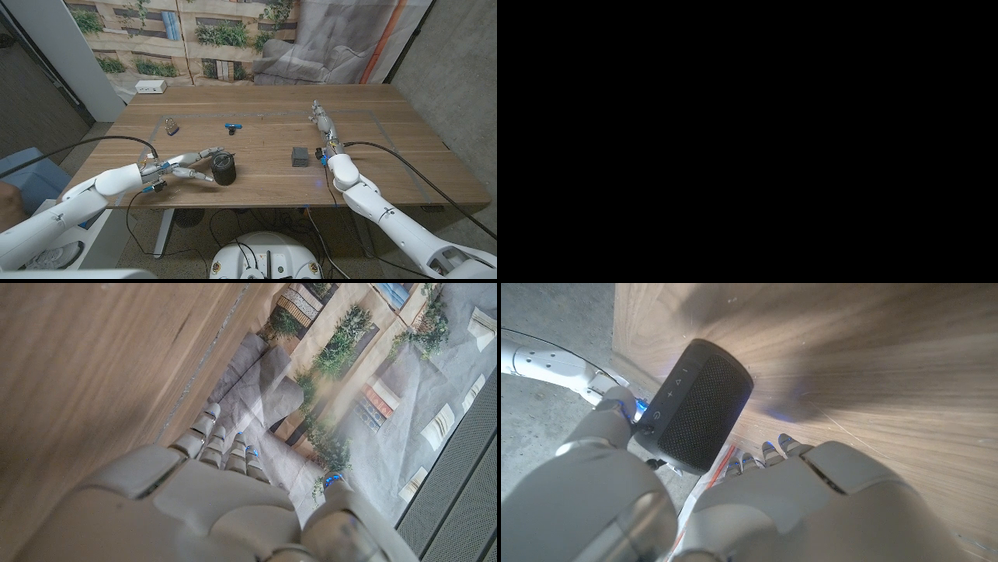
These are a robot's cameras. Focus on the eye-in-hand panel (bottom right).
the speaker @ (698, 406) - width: 7.0 cm
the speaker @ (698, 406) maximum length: 10.1 cm
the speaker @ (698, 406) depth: 14.7 cm
